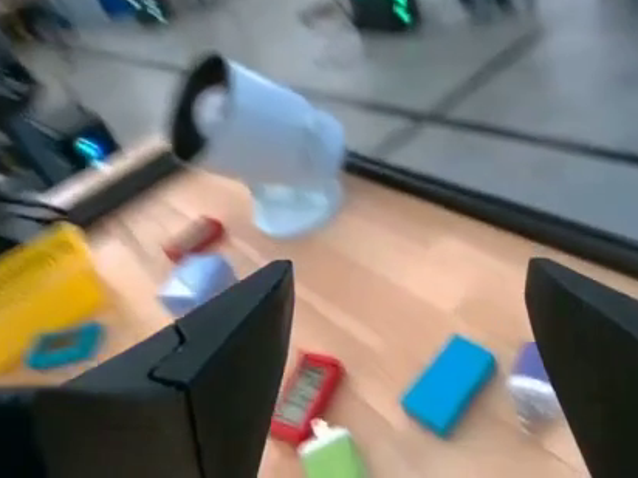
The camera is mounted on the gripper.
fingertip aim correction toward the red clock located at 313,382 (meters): 0.05 to the left and 0.19 down
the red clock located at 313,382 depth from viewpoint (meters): 0.36
